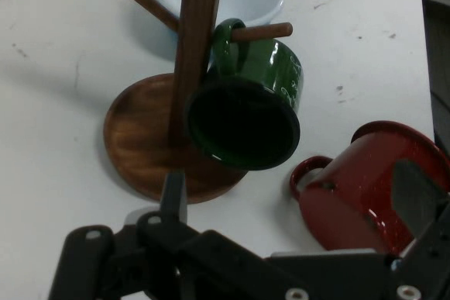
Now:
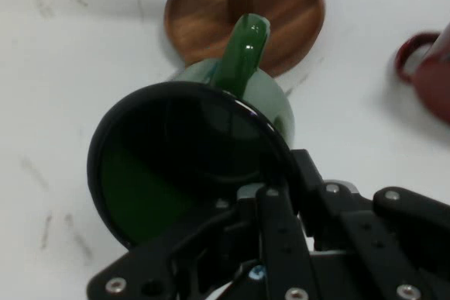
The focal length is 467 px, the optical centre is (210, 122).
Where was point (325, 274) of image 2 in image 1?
on the gripper
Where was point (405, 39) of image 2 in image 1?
[305, 158]
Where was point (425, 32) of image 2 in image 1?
[322, 156]
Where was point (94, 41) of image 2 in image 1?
[23, 92]
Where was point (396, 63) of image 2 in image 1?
[291, 179]
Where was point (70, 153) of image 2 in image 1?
out of view
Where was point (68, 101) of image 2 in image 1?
out of view
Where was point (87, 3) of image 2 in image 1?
[26, 54]
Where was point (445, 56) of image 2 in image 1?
[326, 185]
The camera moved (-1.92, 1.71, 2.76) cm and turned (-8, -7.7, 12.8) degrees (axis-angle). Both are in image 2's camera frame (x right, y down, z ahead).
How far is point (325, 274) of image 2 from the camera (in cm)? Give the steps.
Same point in image 1: it moves with the camera, so can't triangulate
Depth ~ 11.0 cm
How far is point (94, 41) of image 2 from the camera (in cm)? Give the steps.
Same point in image 1: (23, 92)
Lens distortion: small
With the camera's turn undone = (23, 92) rotated by (8, 7.7, -12.8) degrees = (81, 63)
Disparity in y = 63 - 41 = 22 px
Pixels from centre = 63 - 122 = -59 px
Depth = (focal length * move down - pixels from centre * move ahead) / disparity = (467 * 1.71 - (-59) * 2.76) / 22 = (798.57 - (-162.84)) / 22 = 961.41 / 22 = 43.7 cm
